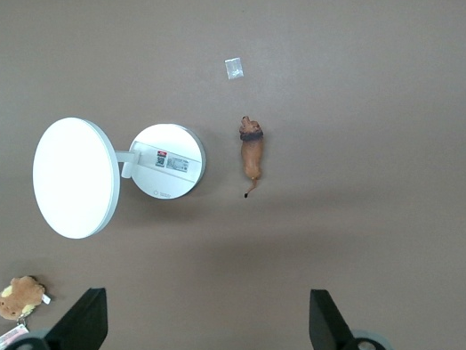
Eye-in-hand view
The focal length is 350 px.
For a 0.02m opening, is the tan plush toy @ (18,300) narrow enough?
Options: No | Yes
No
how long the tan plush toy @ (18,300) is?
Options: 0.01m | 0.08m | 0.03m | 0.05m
0.08m
